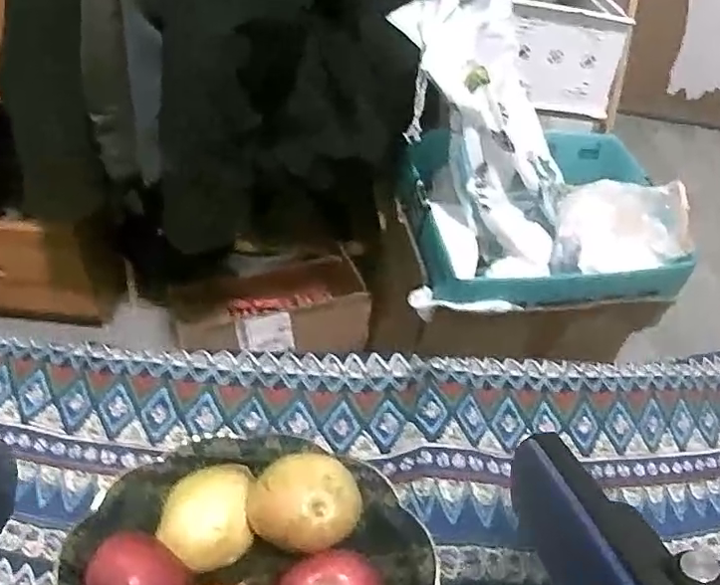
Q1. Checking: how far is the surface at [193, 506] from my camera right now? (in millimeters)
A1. 362 millimetres

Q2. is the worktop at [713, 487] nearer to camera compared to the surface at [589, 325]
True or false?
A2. true

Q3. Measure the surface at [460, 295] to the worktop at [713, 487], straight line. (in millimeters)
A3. 331 millimetres

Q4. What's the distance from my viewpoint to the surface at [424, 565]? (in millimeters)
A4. 351 millimetres

